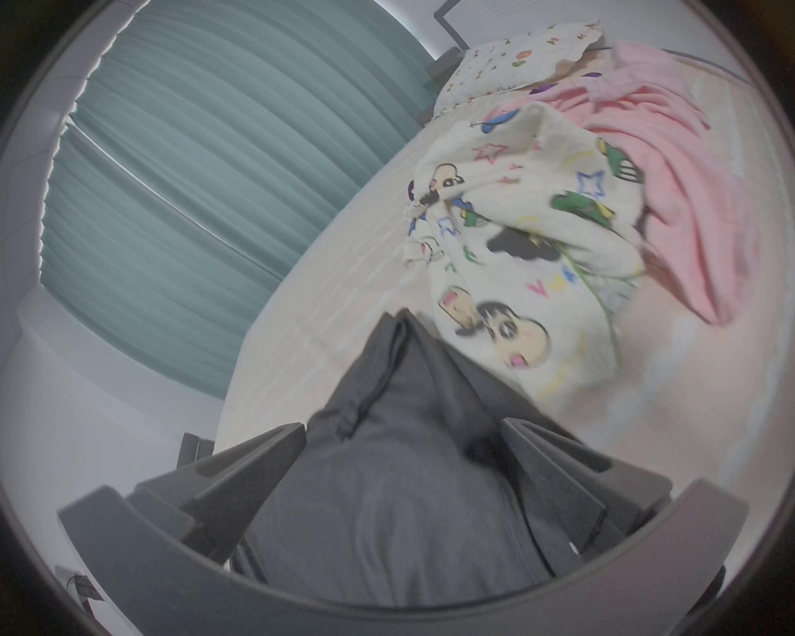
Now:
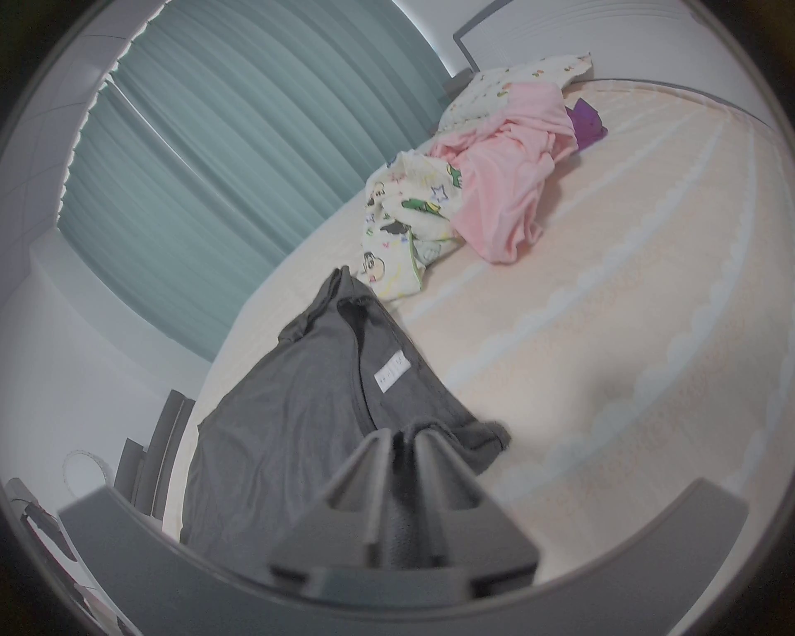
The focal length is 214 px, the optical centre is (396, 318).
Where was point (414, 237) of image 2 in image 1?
[583, 270]
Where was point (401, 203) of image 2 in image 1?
[550, 200]
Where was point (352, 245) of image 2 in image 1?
[385, 266]
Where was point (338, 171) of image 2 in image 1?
[329, 177]
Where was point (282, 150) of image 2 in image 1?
[264, 162]
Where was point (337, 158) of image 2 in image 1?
[326, 163]
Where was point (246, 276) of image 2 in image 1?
[245, 305]
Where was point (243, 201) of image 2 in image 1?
[228, 224]
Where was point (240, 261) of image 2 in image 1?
[235, 290]
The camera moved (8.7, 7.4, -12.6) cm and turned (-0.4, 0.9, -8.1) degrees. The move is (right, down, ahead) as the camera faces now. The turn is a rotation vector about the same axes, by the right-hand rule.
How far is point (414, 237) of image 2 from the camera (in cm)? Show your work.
In image 1: (583, 270)
Lens distortion: too large to triangulate
Depth ≈ 22.6 cm
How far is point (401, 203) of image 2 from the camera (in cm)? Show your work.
In image 1: (550, 200)
Lens distortion: too large to triangulate
Depth ≈ 22.3 cm
